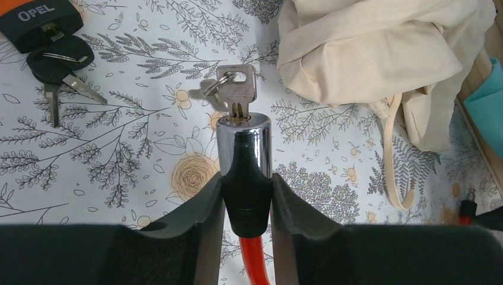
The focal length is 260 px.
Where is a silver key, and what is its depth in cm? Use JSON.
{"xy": [51, 89], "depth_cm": 17.9}
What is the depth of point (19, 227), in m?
0.034
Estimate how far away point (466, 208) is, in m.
0.373
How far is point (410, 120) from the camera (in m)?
0.304
